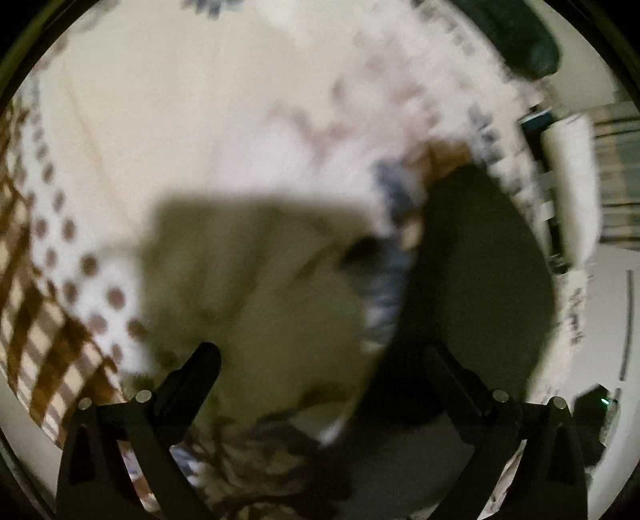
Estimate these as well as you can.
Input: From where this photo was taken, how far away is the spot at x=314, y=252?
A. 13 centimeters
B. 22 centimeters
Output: A.
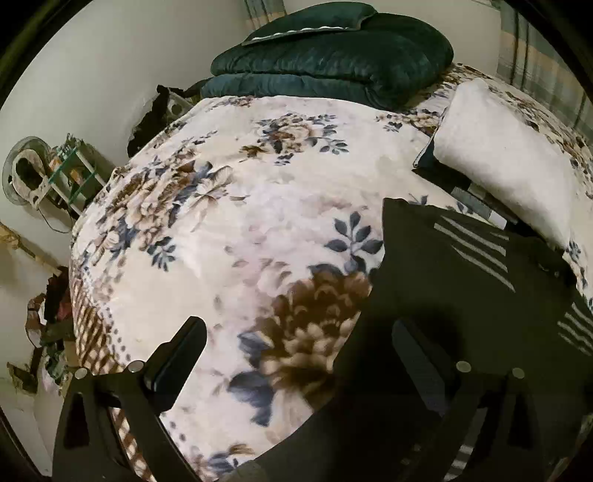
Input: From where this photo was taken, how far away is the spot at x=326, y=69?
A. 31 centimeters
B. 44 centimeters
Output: B.
